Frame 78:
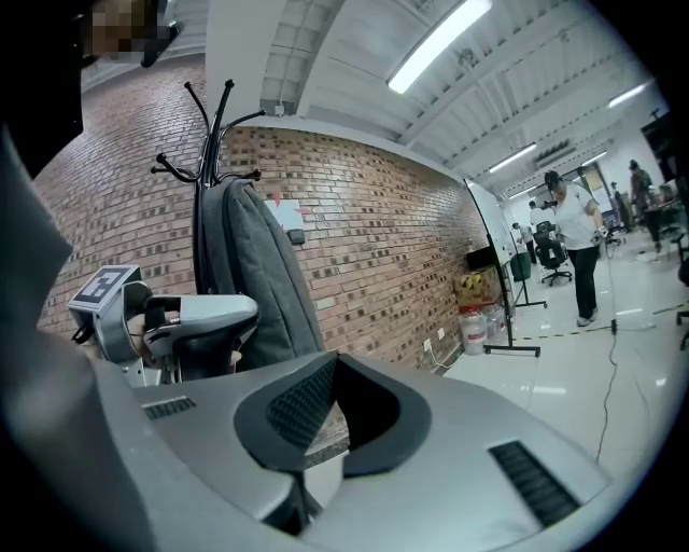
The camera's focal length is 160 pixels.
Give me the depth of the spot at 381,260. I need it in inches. Approximately 46.9 inches.
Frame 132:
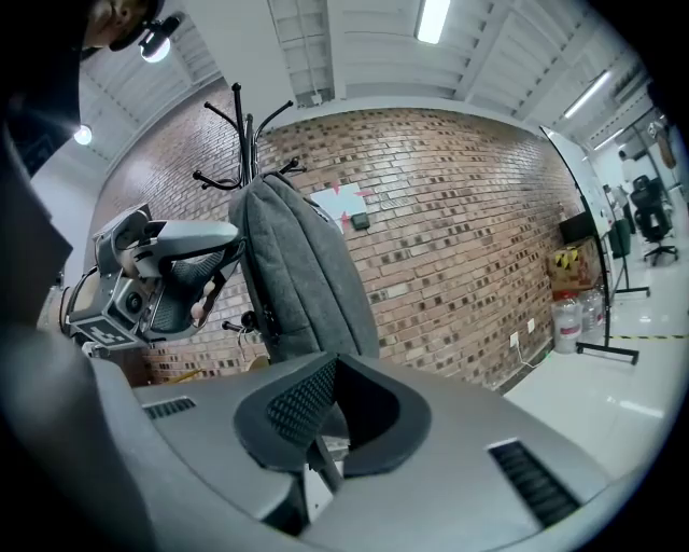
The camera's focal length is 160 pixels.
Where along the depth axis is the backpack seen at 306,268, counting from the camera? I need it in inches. Somewhere near 6.7 inches.
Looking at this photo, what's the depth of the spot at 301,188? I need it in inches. The camera is 35.9 inches from the spot at 301,188.
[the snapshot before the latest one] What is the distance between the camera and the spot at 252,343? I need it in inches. Around 6.7 inches.
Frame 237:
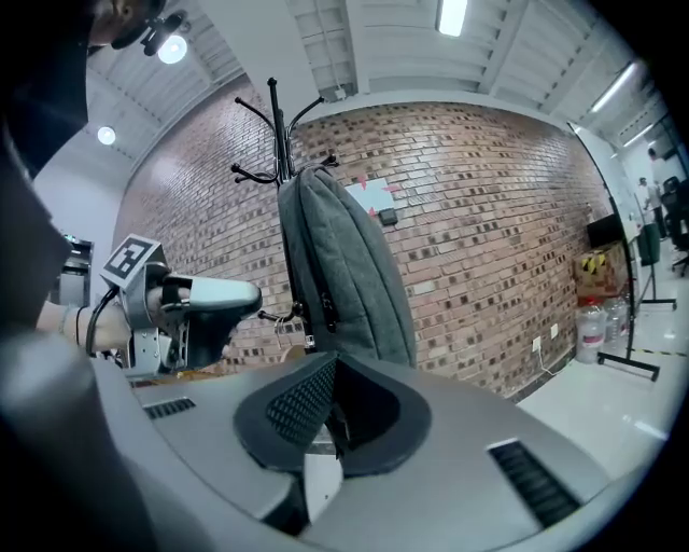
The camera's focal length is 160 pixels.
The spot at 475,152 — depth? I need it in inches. About 31.7 inches from the camera.
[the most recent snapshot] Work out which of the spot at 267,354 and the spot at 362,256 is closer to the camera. The nearer one is the spot at 362,256.
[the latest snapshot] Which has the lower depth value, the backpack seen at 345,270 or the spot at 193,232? The backpack seen at 345,270 is nearer.
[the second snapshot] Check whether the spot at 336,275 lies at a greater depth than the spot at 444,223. No.
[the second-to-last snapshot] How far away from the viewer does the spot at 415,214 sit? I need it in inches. The depth is 34.7 inches.
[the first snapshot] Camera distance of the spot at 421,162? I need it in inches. The depth is 75.8 inches.
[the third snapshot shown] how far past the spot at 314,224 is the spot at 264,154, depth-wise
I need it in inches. About 33.7 inches further away.
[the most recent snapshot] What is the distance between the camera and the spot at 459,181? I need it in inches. The camera is 32.0 inches from the spot at 459,181.
